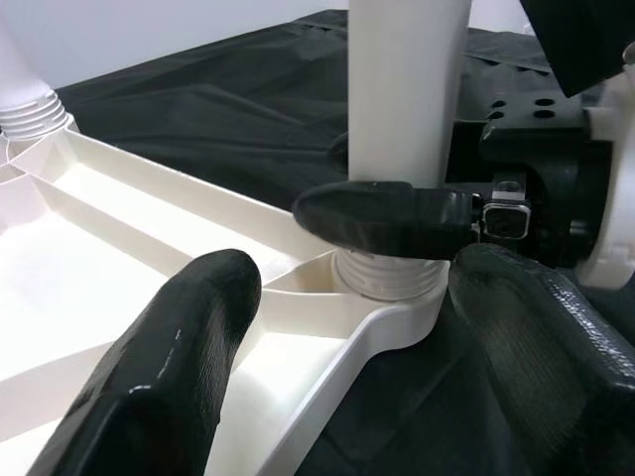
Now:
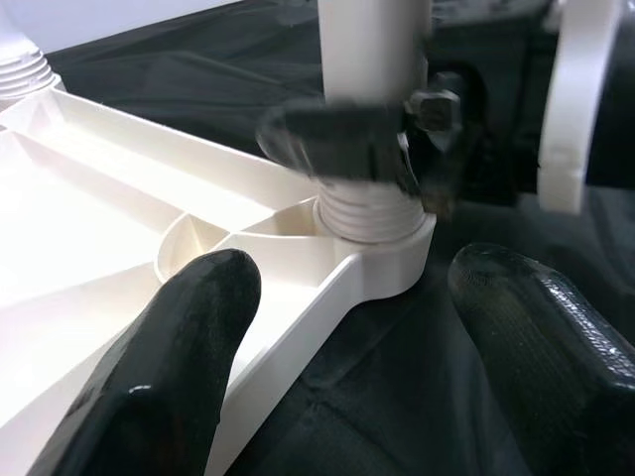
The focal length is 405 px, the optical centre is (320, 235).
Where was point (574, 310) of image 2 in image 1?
on the gripper
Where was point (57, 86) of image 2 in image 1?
[70, 127]
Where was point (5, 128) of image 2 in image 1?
[23, 172]
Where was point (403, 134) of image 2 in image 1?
moved
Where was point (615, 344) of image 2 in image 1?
on the gripper
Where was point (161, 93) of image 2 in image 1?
[180, 131]
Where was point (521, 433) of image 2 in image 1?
on the gripper
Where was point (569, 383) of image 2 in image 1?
on the gripper
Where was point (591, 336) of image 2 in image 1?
on the gripper
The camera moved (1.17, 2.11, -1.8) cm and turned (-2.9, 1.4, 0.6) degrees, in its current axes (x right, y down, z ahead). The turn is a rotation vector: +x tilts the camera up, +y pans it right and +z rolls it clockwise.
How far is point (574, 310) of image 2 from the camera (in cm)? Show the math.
Same point in image 1: it moves with the camera, so can't triangulate
Estimated depth: about 6.5 cm
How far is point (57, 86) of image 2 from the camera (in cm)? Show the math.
Same point in image 1: (70, 127)
Lens distortion: small
With the camera's turn undone = (70, 127) rotated by (2.9, -1.4, -0.6) degrees = (51, 106)
Shift in y = 106 - 86 = 20 px
Pixels from centre = 106 - 235 = -129 px
Depth = (focal length * move down - pixels from centre * move ahead) / shift = (405 * 2.11 - (-129) * (-1.8)) / 20 = (854.55 - 232.2) / 20 = 622.35 / 20 = 31.1 cm
